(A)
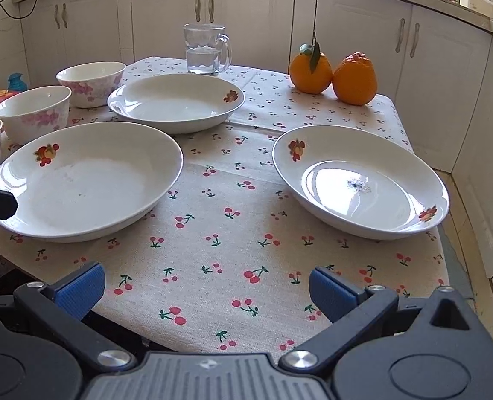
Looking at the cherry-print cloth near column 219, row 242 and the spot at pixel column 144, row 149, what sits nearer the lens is the cherry-print cloth near column 219, row 242.
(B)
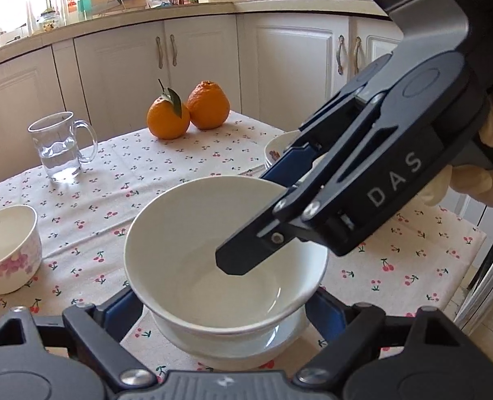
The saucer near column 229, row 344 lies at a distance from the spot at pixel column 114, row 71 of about one hundred twenty-one centimetres.
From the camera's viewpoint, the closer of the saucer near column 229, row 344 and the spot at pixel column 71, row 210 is the saucer near column 229, row 344.
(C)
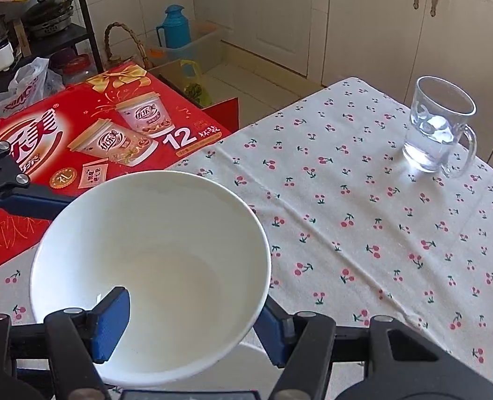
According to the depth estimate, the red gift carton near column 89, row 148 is forty-six centimetres from the camera.
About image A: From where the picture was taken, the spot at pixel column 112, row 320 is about seventeen centimetres away.
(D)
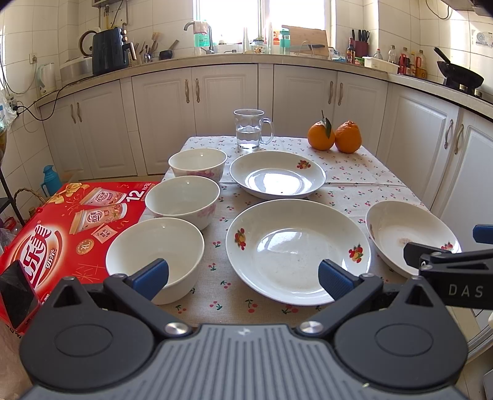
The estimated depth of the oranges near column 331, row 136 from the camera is fifty-seven centimetres.
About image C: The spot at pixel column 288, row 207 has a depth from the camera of thirty-five centimetres.
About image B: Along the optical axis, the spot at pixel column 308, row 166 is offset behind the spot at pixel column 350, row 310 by eight centimetres.
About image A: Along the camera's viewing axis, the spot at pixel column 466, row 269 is ninety-five centimetres out.
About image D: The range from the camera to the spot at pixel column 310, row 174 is forty-five centimetres.
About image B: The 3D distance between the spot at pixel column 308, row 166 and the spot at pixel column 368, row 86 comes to six centimetres.
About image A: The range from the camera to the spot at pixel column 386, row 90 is one hundred seventeen centimetres.
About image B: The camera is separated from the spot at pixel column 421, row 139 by seven centimetres.
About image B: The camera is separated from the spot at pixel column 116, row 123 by one hundred sixteen centimetres.
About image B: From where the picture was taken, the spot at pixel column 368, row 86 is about fourteen centimetres away.
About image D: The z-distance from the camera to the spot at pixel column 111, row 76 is one hundred four centimetres.
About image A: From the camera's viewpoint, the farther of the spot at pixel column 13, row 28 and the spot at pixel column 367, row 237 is the spot at pixel column 13, row 28.
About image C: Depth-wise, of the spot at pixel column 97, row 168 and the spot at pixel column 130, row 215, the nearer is the spot at pixel column 130, row 215.
